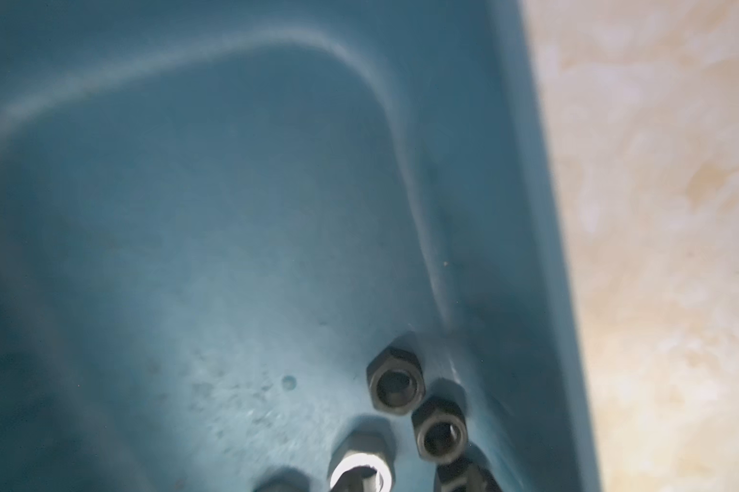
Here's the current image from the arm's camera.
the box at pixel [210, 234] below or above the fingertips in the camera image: Above.
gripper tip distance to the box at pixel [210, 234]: 10.2 centimeters.
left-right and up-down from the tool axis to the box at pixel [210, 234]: Left 7.3 centimeters, up 5.4 centimeters.
